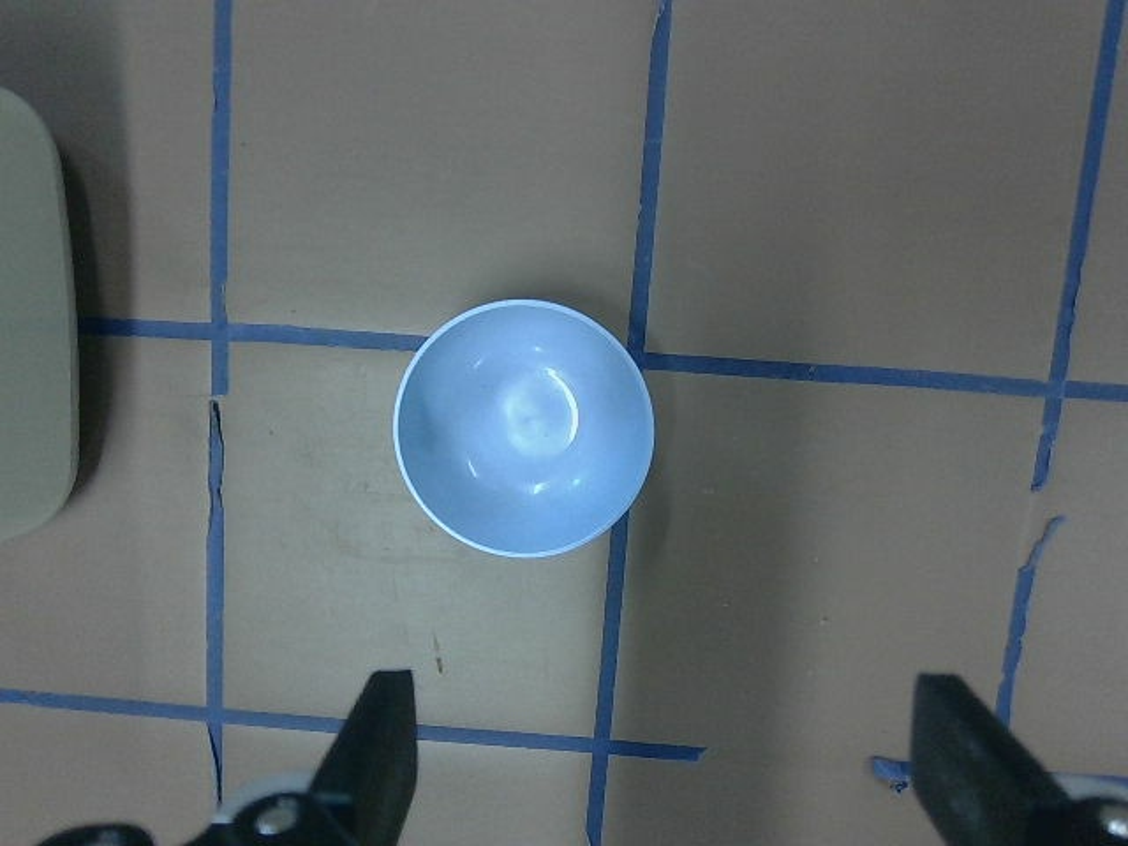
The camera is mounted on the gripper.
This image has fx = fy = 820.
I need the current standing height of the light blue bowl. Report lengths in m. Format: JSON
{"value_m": 0.050}

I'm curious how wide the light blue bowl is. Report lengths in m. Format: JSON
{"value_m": 0.136}

